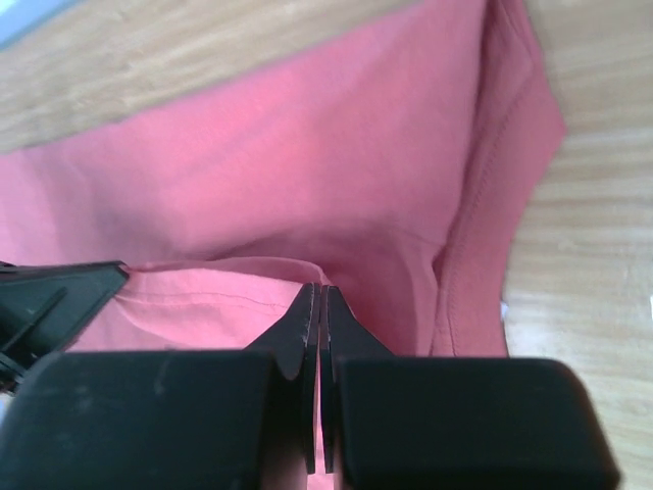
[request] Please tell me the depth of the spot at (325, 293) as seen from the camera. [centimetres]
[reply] Around 13.1 cm
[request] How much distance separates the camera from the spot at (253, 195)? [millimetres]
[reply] Around 231 mm
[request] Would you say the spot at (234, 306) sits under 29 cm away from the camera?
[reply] Yes
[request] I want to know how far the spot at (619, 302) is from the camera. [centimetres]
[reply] Around 15.2 cm
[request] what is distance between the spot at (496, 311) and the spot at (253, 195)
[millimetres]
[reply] Around 142 mm
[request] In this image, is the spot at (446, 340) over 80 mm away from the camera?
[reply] Yes
